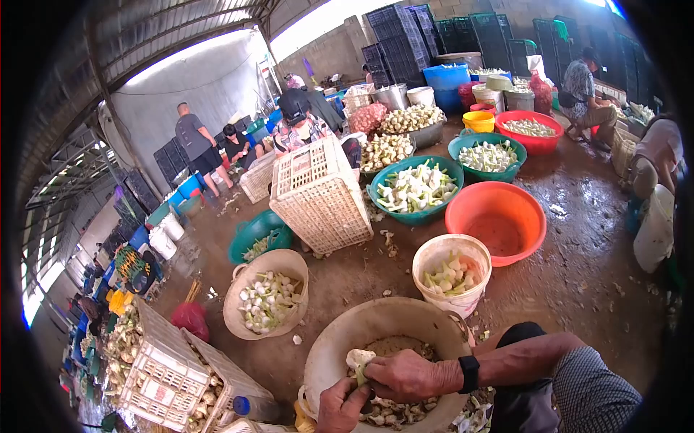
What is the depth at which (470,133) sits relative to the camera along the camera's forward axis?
1.401 metres

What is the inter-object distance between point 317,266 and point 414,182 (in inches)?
28.26

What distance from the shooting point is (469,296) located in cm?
58.2

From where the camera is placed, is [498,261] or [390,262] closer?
[498,261]

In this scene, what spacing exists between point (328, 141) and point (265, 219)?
980 mm

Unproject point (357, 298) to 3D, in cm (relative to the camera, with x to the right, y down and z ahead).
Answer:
(1.9, 35.2, 100.2)

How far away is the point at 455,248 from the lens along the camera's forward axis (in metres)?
0.772

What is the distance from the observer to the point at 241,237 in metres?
1.564

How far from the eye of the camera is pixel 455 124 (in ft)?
7.094

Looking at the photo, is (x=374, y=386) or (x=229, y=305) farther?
(x=229, y=305)

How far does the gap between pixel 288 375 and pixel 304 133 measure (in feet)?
4.510

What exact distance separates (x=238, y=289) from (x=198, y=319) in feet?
1.061

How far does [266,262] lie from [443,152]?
64.24 inches

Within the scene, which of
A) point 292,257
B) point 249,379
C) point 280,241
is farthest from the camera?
point 280,241

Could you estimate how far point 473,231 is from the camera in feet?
3.211

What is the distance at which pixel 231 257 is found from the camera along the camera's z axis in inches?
56.52

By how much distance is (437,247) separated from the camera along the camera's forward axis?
0.787 meters

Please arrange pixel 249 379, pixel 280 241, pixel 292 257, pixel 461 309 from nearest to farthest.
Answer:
pixel 461 309 < pixel 249 379 < pixel 292 257 < pixel 280 241

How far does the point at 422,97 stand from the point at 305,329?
2.622 meters

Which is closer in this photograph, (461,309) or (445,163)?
(461,309)

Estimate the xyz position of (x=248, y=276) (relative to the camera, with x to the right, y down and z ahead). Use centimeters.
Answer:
(-62.6, 31.3, 119.4)

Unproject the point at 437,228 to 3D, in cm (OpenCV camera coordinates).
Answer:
(44.4, 2.5, 111.8)

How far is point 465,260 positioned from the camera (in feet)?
2.581
